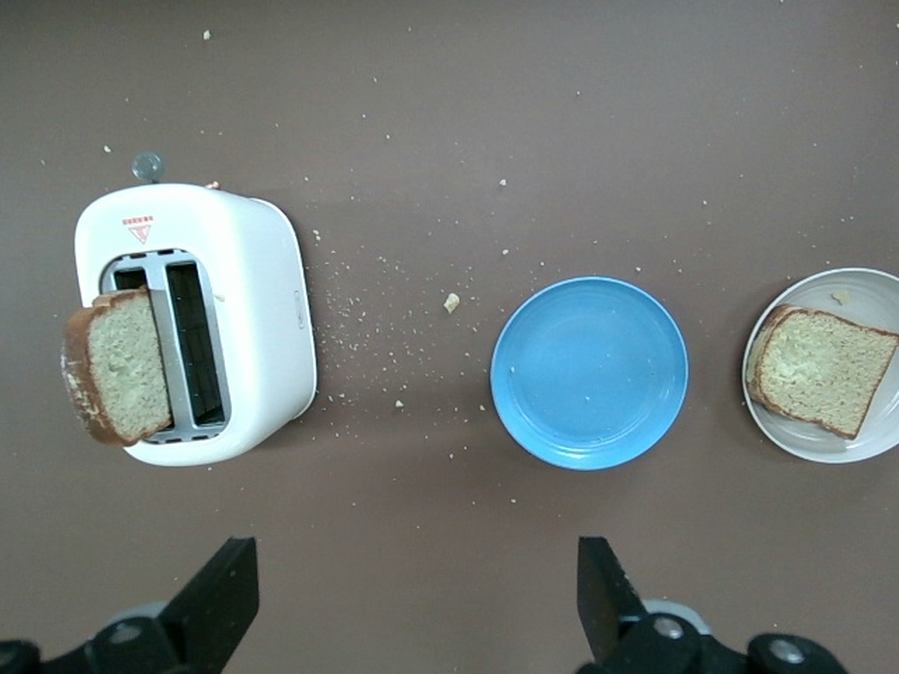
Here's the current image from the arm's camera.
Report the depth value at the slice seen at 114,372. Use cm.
Approximately 37.1 cm

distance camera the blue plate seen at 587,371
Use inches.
Approximately 22.2 in

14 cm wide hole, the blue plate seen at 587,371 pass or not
No

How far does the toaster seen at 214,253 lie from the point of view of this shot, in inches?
Approximately 16.0 in

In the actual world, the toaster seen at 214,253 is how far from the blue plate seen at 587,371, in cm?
Approximately 36.8 cm

